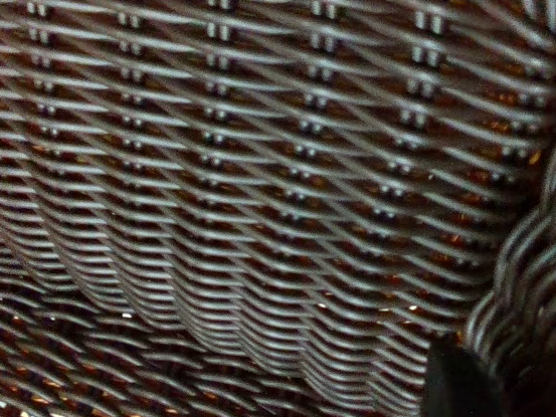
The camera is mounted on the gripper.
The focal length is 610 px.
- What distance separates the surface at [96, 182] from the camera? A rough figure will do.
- I'd estimate 20cm.
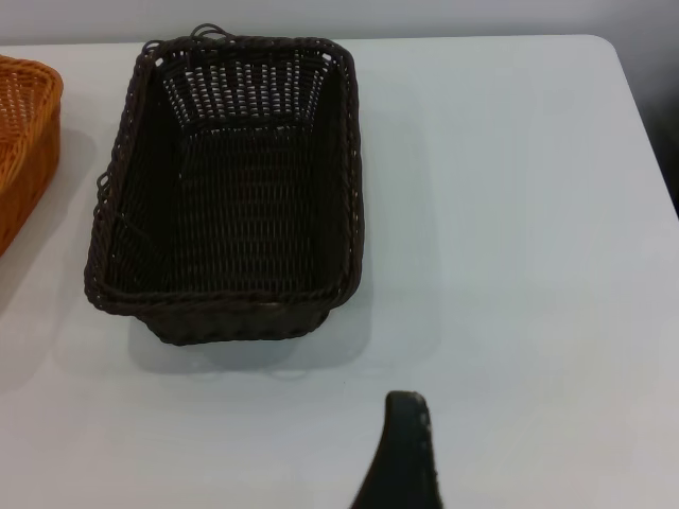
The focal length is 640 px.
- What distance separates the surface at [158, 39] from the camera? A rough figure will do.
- I'd estimate 79cm.
